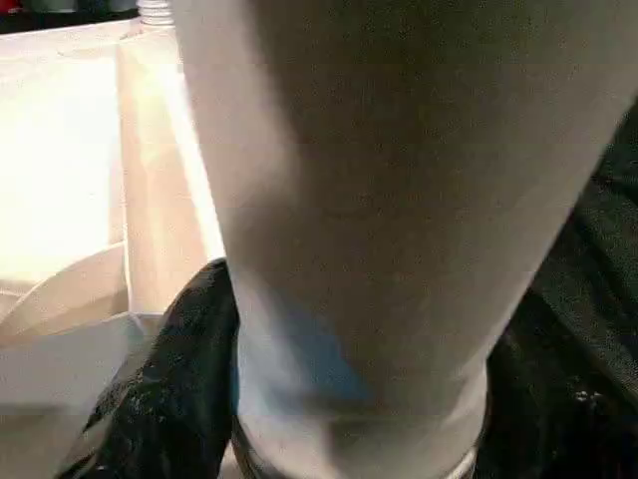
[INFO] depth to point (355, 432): 2.8 inches
